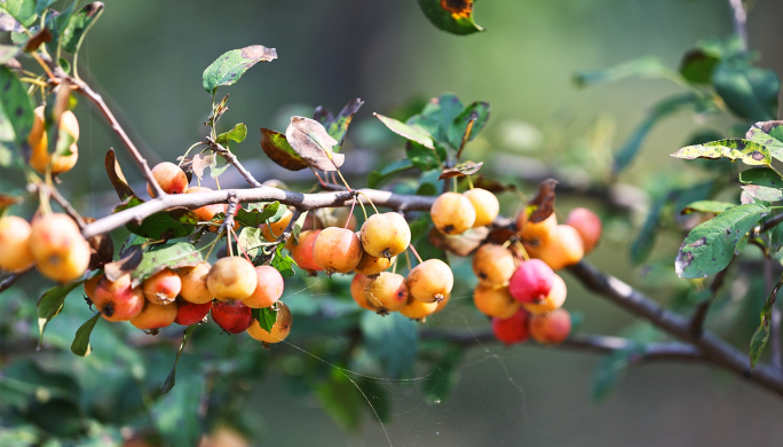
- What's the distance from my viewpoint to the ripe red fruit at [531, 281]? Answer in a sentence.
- The distance from the camera to the ripe red fruit at [531, 281] is 39.6 cm.
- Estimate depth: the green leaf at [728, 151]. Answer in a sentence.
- From the viewpoint of this photo, the green leaf at [728, 151] is 35.6 cm away.
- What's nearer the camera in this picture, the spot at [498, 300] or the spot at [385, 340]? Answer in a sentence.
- Of the spot at [498, 300] and the spot at [385, 340], the shallower in depth is the spot at [498, 300].
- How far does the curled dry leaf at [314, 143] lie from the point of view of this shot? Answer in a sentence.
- The photo places the curled dry leaf at [314, 143] at a depth of 36.9 cm.
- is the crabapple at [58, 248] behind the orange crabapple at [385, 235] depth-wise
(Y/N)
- N
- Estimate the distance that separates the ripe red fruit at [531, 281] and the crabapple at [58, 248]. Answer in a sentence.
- Measured point to point, the ripe red fruit at [531, 281] and the crabapple at [58, 248] are 21.0 cm apart.
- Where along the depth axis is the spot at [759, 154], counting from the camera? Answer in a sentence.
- The distance from the camera to the spot at [759, 154] is 35.9 cm.
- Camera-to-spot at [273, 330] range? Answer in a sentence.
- The distance between the lens and the spot at [273, 330] is 35.5 cm.
